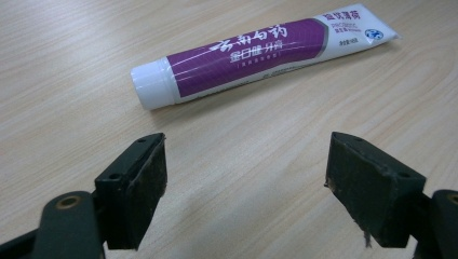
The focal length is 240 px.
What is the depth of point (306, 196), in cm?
12.7
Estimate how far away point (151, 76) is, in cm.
13.6
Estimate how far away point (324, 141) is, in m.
0.144
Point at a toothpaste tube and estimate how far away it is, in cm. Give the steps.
Pixel: (266, 52)
Opposite edges: (257, 30), (270, 75)
Span in the image = √((270 − 257)² + (75 − 30)²) = 47 px
Real span ≈ 3.1 cm
Depth = focal length × real span / span in the image = 240 × 3.1 / 47 = 15.8 cm
